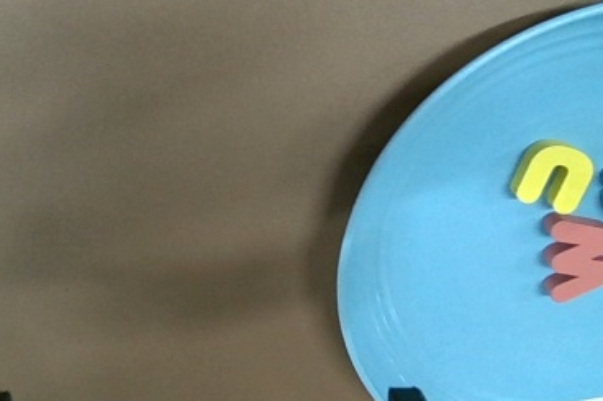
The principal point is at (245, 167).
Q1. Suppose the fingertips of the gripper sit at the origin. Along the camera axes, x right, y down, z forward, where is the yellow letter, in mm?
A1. 124, -59, 67

